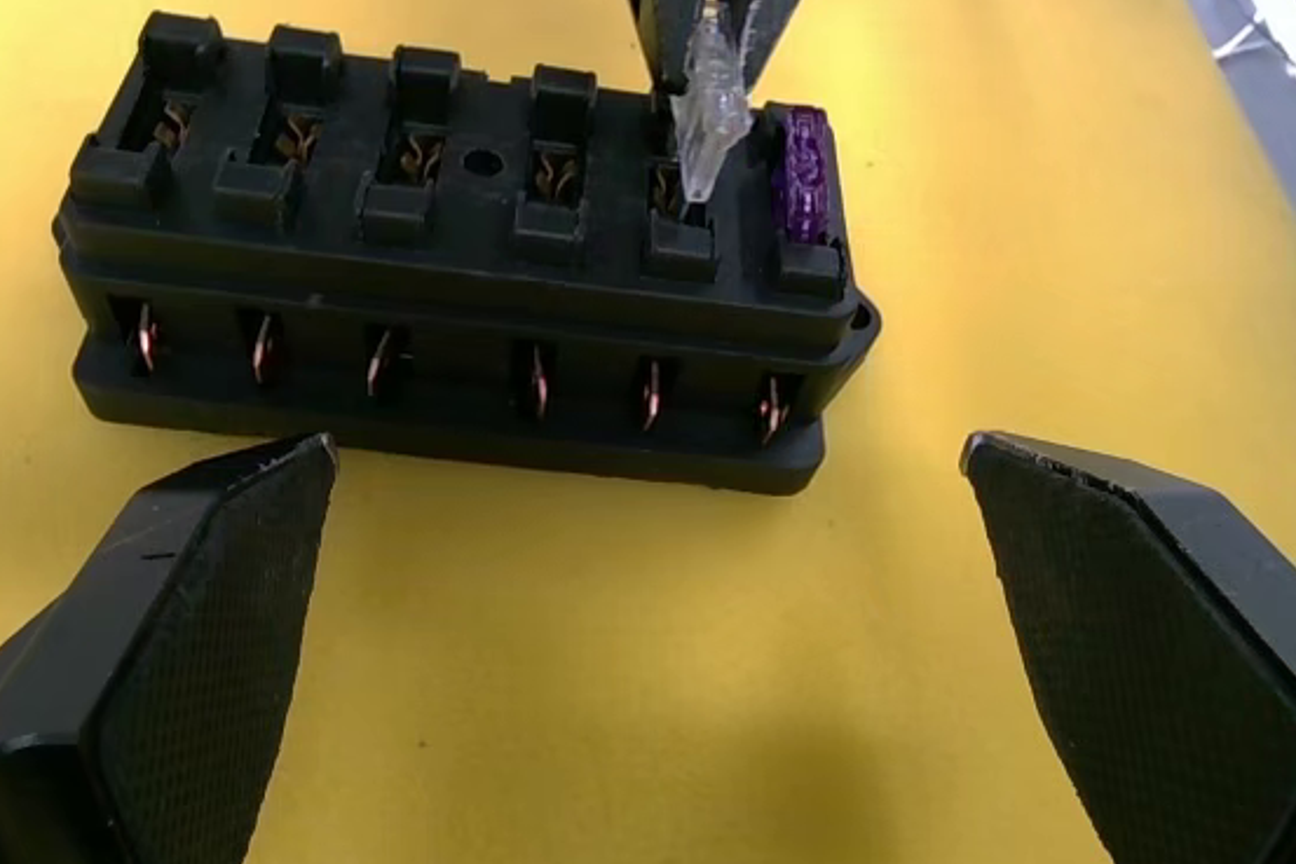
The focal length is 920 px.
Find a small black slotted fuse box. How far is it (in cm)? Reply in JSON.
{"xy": [451, 279], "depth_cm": 10.3}
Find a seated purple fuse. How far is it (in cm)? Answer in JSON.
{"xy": [805, 181], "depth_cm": 10.7}
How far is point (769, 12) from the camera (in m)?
0.092
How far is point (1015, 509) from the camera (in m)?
0.089
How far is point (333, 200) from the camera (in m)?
0.105
